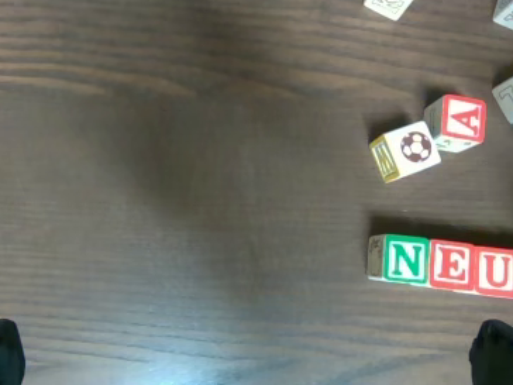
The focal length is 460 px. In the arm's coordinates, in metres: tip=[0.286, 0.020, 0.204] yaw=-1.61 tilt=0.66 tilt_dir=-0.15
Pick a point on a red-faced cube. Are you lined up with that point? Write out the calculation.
Red-faced cube: pixel (498, 263)
Spot straight below the gripper: (213, 298)
Gap right in the picture ≈ 0.180 m
Gap up in the picture ≈ 0.023 m
Picture right, in the arm's axes = (cos(yaw), sin(yaw)) = (cos(-1.61), sin(-1.61)) = (-0.039, -0.999)
Picture up, in the arm's axes = (-sin(yaw), cos(yaw)) = (0.999, -0.039)
Move = gap right × picture right + gap up × picture up = 0.180 × (-0.039, -0.999) + 0.023 × (0.999, -0.039) = (0.016, -0.181) m
Goal = tip + move = (0.286, 0.020) + (0.016, -0.181) = (0.302, -0.161) m
Distance to move = √(0.016² + (-0.181)²) = 0.182 m
Lined up (within 0.02 m)? 0.182 ≥ 0.02, so no
